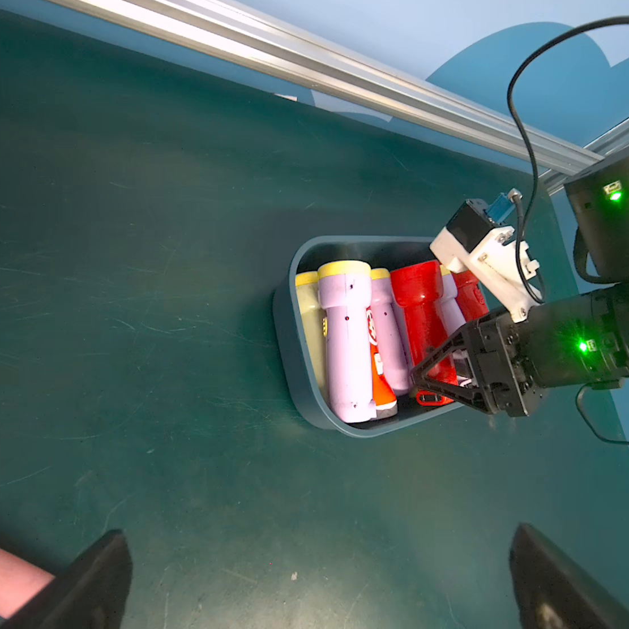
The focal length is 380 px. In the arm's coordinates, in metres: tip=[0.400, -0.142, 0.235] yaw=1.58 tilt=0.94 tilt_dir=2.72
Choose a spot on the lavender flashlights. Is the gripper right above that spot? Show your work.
Lavender flashlights: pixel (345, 343)
Where the gripper would land: (166, 484)
Offset right in the picture ≈ 0.109 m
Offset up in the picture ≈ 0.095 m
Picture right, in the arm's axes = (cos(yaw), sin(yaw)) = (cos(1.58), sin(1.58)) = (-0.009, 1.000)
Picture up, in the arm's axes = (-sin(yaw), cos(yaw)) = (-1.000, -0.009)
Move = offset right * picture right + offset up * picture up = 0.109 * (-0.009, 1.000) + 0.095 * (-1.000, -0.009) = (-0.096, 0.108) m
New position = tip + move = (0.400, -0.142) + (-0.096, 0.108) = (0.304, -0.034) m
Length of the move = sqrt((-0.096)^2 + 0.108^2) = 0.144 m
Lined up (within 0.02 m)? 0.144 >= 0.02, so no
